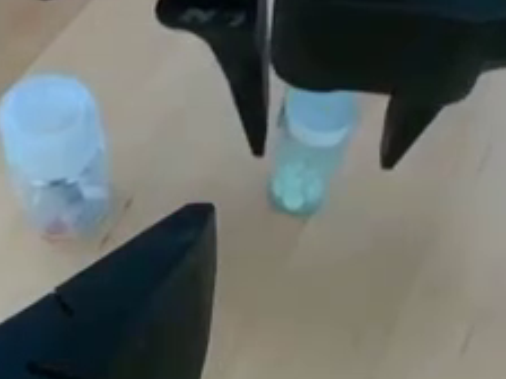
The real-world width of the white-capped bottle is close to 3.3 cm.
Seen from the camera, the white-capped bottle lies at a depth of 23.7 cm.
